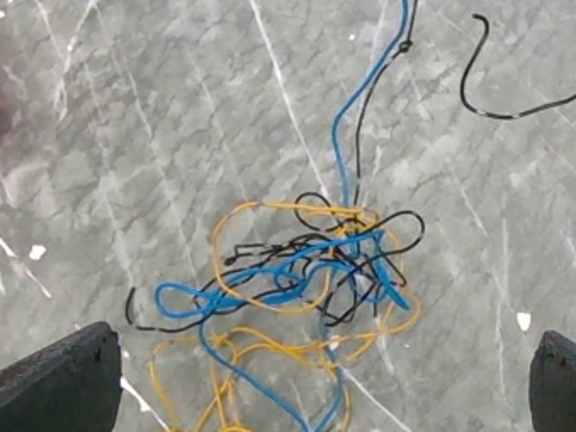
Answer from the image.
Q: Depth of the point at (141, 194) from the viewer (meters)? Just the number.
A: 0.360
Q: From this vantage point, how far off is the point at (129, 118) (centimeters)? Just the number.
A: 37.1
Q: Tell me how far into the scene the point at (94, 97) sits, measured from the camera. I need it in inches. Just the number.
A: 14.6
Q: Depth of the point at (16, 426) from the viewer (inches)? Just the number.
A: 4.1
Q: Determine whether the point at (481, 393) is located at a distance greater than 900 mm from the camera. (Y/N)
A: N
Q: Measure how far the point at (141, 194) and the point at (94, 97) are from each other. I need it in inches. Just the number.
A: 2.1
